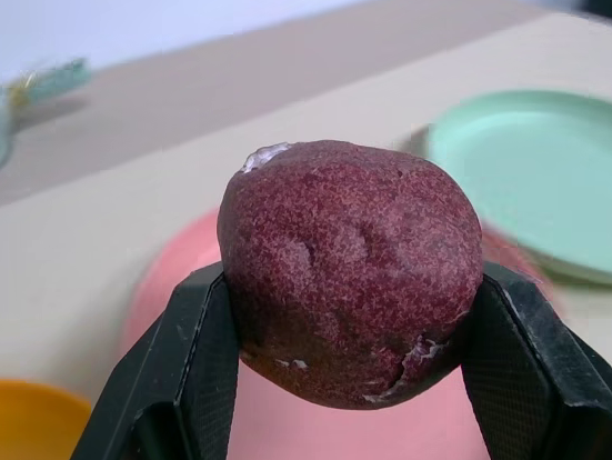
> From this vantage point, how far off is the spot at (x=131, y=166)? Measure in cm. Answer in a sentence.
Along the camera's viewing axis, the spot at (x=131, y=166) is 33.5 centimeters out.
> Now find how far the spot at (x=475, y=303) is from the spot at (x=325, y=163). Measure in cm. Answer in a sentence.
Measured in 3D, the distance from the spot at (x=325, y=163) to the spot at (x=475, y=303) is 3.9 centimeters.
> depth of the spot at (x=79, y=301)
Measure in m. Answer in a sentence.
The spot at (x=79, y=301) lies at roughly 0.234 meters from the camera.
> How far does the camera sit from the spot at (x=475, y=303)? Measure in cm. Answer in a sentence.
The distance from the camera to the spot at (x=475, y=303) is 8.2 centimeters.
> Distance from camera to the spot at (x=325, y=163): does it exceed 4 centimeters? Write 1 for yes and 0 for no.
1
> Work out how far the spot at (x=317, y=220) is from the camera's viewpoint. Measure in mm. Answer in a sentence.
Measured from the camera, the spot at (x=317, y=220) is 79 millimeters away.
